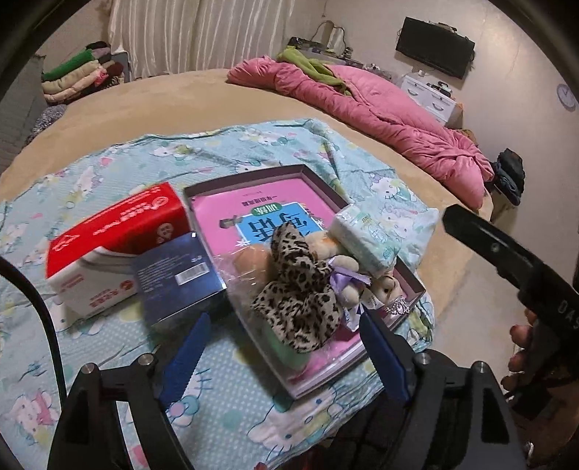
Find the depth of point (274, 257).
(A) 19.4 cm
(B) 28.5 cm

(A) 19.4 cm

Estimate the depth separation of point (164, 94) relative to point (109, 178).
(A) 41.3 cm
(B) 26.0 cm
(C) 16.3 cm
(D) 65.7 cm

(A) 41.3 cm

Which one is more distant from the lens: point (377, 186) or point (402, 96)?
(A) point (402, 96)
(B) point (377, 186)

(A) point (402, 96)

